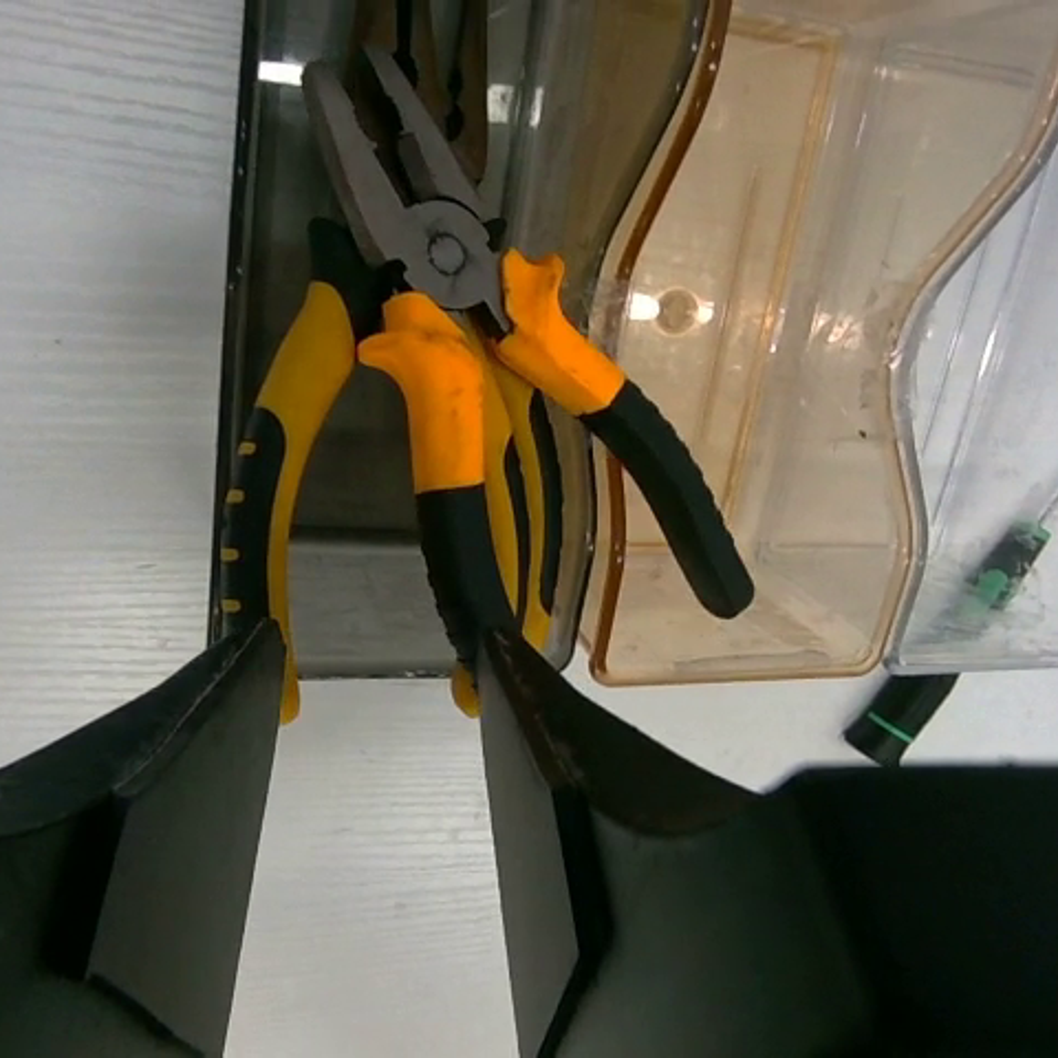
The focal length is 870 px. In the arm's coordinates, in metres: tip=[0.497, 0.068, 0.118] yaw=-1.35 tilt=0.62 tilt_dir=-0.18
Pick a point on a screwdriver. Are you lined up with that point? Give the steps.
Screwdriver: at (902, 706)
Where the gripper would land if lowered vertically: (301, 503)
Error right in the image ≈ 0.207 m
Error up in the image ≈ -0.084 m
Image right, in the arm's axes = (cos(yaw), sin(yaw)) = (cos(-1.35), sin(-1.35)) = (0.219, -0.976)
Image up, in the arm's axes = (-sin(yaw), cos(yaw)) = (0.976, 0.219)
Move = error right × image right + error up × image up = 0.207 × (0.219, -0.976) + (-0.084) × (0.976, 0.219) = (-0.037, -0.220) m
Goal = tip + move = (0.497, 0.068) + (-0.037, -0.220) = (0.460, -0.152) m
Length of the move = √((-0.037)² + (-0.220)²) = 0.223 m
Lined up (within 0.02 m)? 0.223 ≥ 0.02, so no
